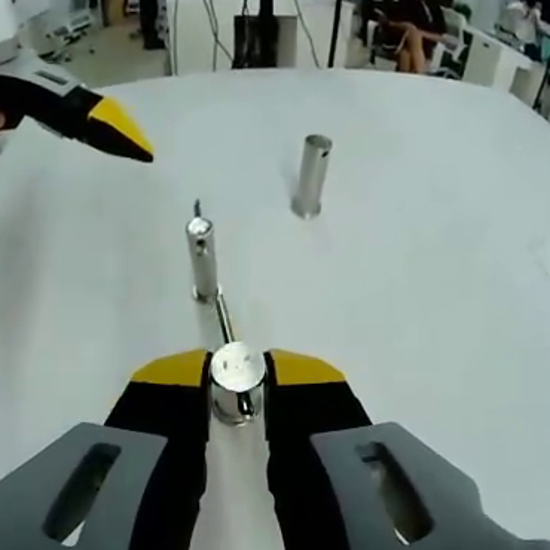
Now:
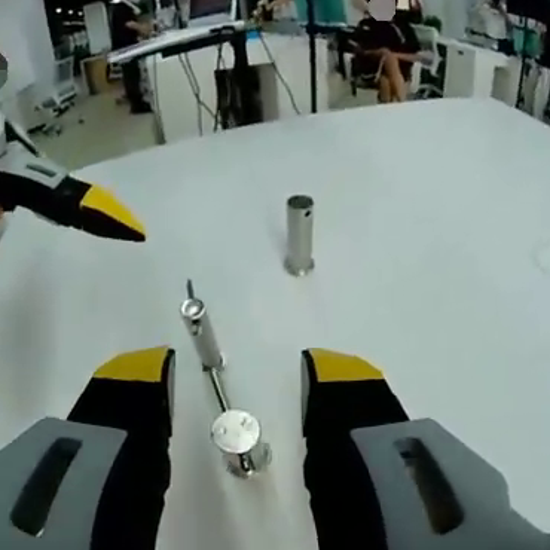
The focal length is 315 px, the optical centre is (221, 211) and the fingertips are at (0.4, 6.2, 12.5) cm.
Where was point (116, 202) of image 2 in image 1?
[126, 118]
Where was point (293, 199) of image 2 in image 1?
[312, 137]
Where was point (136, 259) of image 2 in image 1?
[140, 183]
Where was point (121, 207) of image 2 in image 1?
[131, 123]
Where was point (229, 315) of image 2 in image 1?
[232, 246]
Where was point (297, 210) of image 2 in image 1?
[315, 149]
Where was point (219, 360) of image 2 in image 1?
[215, 291]
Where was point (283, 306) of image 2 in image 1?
[287, 246]
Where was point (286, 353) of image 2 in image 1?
[286, 293]
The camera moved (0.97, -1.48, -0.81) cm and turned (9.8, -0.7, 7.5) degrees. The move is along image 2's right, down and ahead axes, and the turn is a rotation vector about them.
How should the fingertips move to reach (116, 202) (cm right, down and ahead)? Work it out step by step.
Match in image 1: (126, 118)
Lens distortion: too large to triangulate
Estimated depth: about 19.3 cm
Right of the camera: about -6.7 cm
Down from the camera: about -0.5 cm
From the fingertips = (right, down, depth) - fingertips = (-6.7, -0.5, 19.3) - (0.4, 6.2, 12.5) = (-7.1, -6.7, 6.8) cm
Between the fingers? no
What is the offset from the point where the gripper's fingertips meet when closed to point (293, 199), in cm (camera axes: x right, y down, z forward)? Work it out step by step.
Match in image 1: (312, 137)
Lens distortion: too large to triangulate
Estimated depth: about 22.1 cm
Right of the camera = (x - centre x) * depth / focal length = (293 - 221) * 22.1 / 315 = 5.1 cm
Down from the camera = (y - centre y) * depth / focal length = (199 - 211) * 22.1 / 315 = -0.8 cm
From the fingertips = (right, down, depth) - fingertips = (5.1, -0.8, 22.1) - (0.4, 6.2, 12.5) = (4.7, -7.0, 9.6) cm
Between the fingers? no
